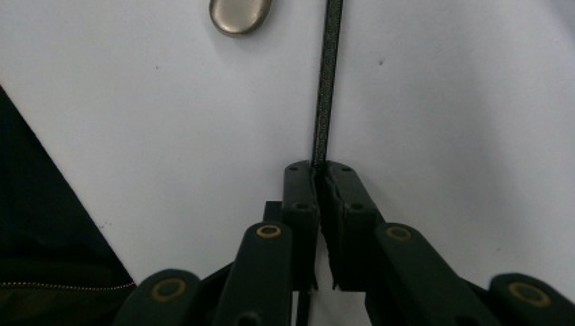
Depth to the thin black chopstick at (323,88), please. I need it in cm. 10.0 centimetres
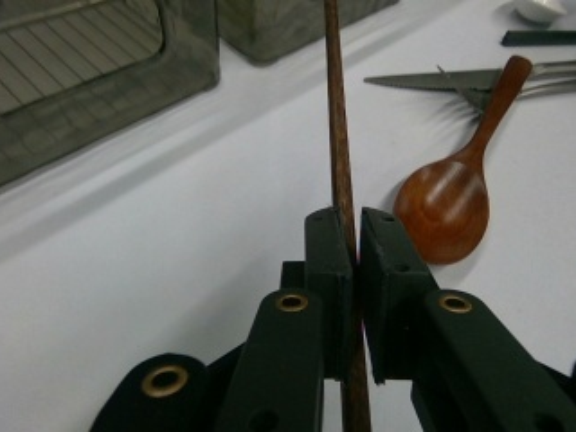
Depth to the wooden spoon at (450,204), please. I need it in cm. 16.4 centimetres
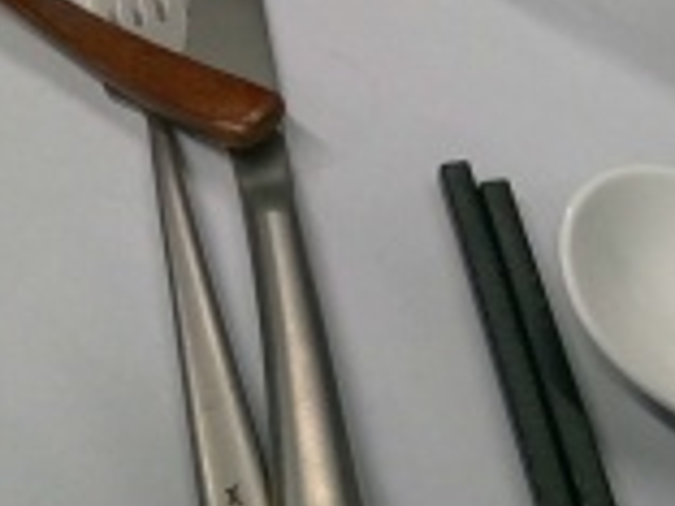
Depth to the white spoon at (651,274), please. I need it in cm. 16.1 centimetres
